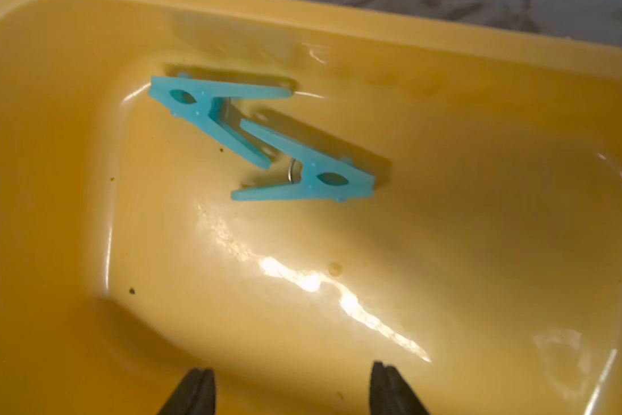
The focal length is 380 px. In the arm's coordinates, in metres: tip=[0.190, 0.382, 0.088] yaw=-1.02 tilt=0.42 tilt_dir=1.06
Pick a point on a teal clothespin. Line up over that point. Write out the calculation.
Teal clothespin: at (337, 181)
Spot straight below the gripper: (330, 281)
Offset right in the picture ~ 0.004 m
Offset up in the picture ~ 0.040 m
Picture right, in the arm's axes = (cos(yaw), sin(yaw)) = (cos(-1.02), sin(-1.02)) = (0.523, -0.852)
Picture up, in the arm's axes = (-sin(yaw), cos(yaw)) = (0.852, 0.523)
Move = offset right * picture right + offset up * picture up = 0.004 * (0.523, -0.852) + 0.040 * (0.852, 0.523) = (0.036, 0.018) m
New position = tip + move = (0.190, 0.382) + (0.036, 0.018) = (0.226, 0.400) m
Length of the move = sqrt(0.036**2 + 0.018**2) = 0.040 m
Lined up before moving (within 0.02 m)? 0.040 >= 0.02, so no
